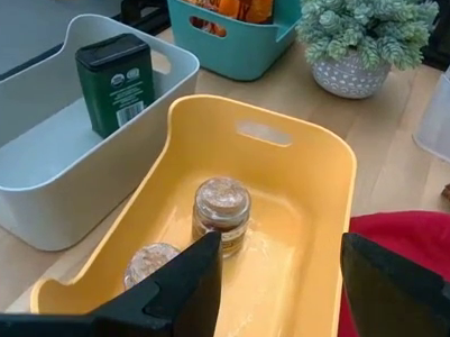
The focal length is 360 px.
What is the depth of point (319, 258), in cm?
24.6
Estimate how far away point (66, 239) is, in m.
0.261
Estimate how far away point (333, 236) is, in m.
0.232
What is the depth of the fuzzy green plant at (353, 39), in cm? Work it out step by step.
Real span ≈ 13.7 cm
Opposite edges: (297, 39), (428, 39)
Apparent span = 428 - 297 = 131 px
Distance from the camera = focal length * real span / apparent span = 360 * 13.7 / 131 = 37.6 cm
